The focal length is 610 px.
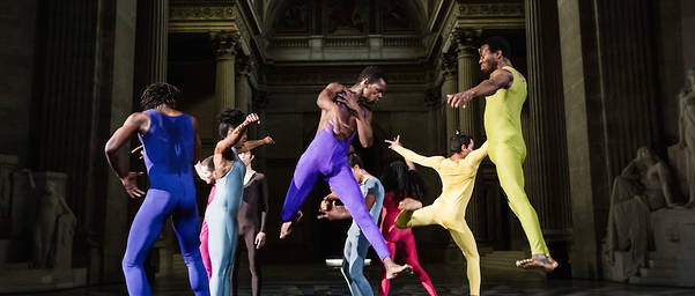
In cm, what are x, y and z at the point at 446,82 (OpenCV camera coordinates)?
(418, -275, 2576)

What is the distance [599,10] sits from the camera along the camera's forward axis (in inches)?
486

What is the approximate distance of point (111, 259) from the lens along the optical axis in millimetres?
11844

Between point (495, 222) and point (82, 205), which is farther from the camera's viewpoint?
point (495, 222)

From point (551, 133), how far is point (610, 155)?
3.07 meters

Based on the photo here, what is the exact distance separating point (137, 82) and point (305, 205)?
17301 mm

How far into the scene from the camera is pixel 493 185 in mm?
25552

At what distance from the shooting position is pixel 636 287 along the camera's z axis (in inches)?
389

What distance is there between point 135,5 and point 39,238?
5607 millimetres

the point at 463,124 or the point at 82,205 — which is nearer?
the point at 82,205

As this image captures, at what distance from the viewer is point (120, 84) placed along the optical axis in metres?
12.5

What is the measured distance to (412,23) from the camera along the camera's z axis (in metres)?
32.4

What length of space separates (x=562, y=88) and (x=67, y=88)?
11347 mm

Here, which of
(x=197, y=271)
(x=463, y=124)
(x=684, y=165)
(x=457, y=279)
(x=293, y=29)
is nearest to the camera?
(x=197, y=271)

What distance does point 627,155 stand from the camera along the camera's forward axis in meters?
11.9

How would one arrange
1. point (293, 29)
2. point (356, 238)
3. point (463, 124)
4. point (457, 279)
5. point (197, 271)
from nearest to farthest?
point (197, 271) → point (356, 238) → point (457, 279) → point (463, 124) → point (293, 29)

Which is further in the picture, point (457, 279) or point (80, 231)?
point (457, 279)

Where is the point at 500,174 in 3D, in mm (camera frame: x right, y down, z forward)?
(1236, 211, 4971)

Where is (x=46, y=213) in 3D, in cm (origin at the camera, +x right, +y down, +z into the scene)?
(-516, 112, 1049)

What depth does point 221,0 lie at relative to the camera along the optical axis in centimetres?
2264

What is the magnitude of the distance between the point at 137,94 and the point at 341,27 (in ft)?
63.3

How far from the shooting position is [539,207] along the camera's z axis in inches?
589

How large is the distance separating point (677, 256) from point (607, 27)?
15.4 ft
